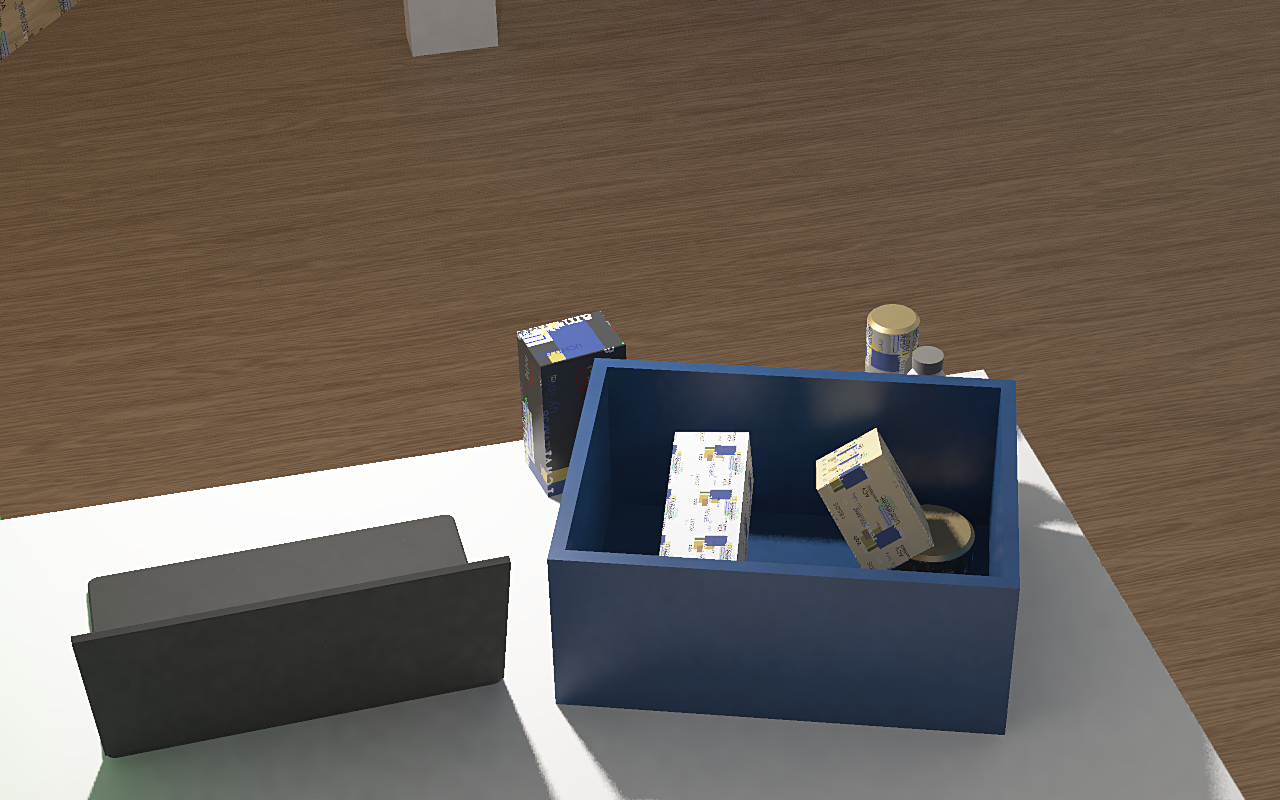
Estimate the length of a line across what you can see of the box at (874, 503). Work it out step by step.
True span: about 7.1 cm
Edges: (837, 525), (907, 485)
Span in pixels = sqrt((907 - 837)^2 + (525 - 485)^2) = 81 px
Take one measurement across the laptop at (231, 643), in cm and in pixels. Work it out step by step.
True span: about 35.6 cm
Edges: (80, 672), (508, 592)
Span in pixels = sqrt((508 - 80)^2 + (672 - 592)^2) = 435 px
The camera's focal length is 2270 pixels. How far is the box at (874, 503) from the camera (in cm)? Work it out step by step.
Distance = focal length * true span / span in pixels = 2270 * 7.1 / 81 = 199.0 cm
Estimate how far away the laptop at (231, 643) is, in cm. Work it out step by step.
Distance = focal length * true span / span in pixels = 2270 * 35.6 / 435 = 185.8 cm
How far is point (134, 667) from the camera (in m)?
1.86
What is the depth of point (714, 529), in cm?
202.6
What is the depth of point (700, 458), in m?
2.09
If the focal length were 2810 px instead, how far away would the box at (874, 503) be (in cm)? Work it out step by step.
Distance = focal length * true span / span in pixels = 2810 * 7.1 / 81 = 246.3 cm
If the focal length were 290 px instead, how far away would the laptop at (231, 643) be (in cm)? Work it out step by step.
Distance = focal length * true span / span in pixels = 290 * 35.6 / 435 = 23.7 cm
